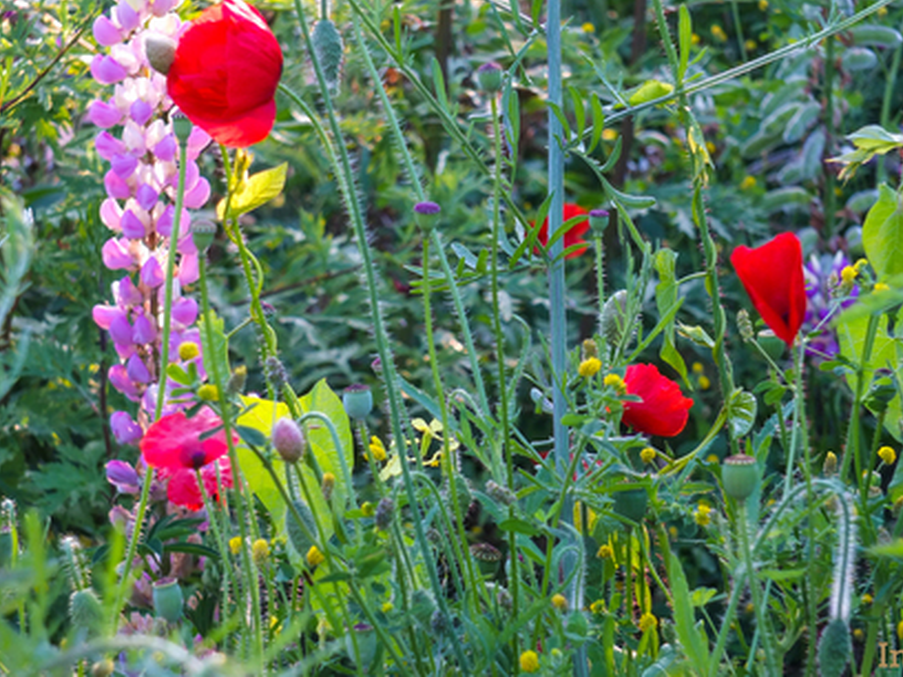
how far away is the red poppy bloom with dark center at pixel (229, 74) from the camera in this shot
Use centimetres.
64.4 cm.
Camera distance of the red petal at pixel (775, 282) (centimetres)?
69.0 cm.
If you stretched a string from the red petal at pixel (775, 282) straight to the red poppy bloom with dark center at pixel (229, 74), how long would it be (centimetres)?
25.3 cm.
